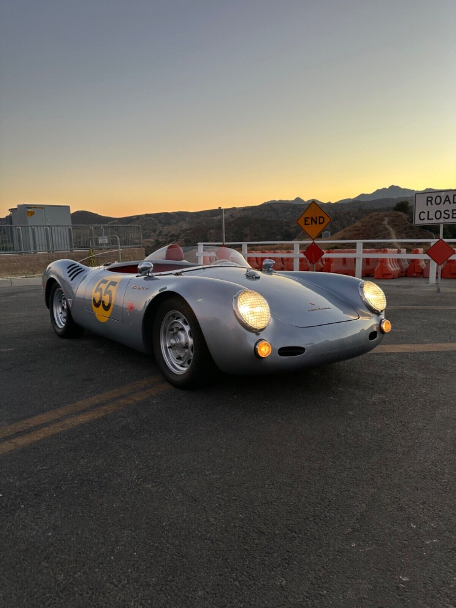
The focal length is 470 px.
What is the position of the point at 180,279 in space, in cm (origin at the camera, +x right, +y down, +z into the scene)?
(-37, -19, 363)

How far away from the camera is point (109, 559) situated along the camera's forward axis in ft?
5.64

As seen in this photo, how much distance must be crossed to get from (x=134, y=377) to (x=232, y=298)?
1.30m

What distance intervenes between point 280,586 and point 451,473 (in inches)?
46.1

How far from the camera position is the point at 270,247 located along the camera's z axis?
64.7 m

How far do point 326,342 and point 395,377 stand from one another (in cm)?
95

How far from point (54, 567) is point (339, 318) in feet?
8.09

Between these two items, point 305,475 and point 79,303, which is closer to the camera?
point 305,475

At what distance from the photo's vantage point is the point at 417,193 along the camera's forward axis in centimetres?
1102

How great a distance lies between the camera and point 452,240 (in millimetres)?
11102

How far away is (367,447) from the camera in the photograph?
2.58 metres

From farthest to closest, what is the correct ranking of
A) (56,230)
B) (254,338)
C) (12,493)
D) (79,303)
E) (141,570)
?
(56,230)
(79,303)
(254,338)
(12,493)
(141,570)

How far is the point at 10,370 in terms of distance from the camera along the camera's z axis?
13.8ft

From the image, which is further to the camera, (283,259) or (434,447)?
(283,259)

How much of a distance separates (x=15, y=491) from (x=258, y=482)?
1.15 m

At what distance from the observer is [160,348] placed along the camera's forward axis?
3684 mm

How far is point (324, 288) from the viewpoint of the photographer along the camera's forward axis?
4.07 m

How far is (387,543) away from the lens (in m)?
1.79

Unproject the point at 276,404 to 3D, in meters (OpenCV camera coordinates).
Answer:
(0.34, 0.70, 3.25)

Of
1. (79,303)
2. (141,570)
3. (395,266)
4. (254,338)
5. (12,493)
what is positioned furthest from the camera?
(395,266)

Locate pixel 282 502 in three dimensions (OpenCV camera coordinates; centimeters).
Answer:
(24, 88, 207)

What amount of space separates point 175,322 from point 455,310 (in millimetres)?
5232
